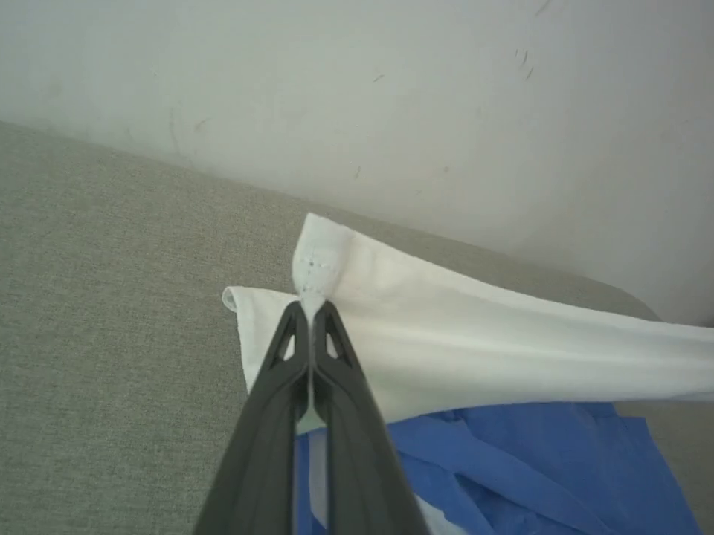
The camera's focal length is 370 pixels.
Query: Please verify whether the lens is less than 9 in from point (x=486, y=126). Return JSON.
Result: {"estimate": false}
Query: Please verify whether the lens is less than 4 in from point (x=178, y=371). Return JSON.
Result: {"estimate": false}
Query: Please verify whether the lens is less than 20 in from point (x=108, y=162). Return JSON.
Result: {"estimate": true}
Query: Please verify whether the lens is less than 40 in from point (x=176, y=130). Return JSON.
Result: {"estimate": true}
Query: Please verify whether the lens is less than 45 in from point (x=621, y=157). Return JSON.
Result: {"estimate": true}
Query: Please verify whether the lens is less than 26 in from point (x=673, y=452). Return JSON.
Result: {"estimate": true}
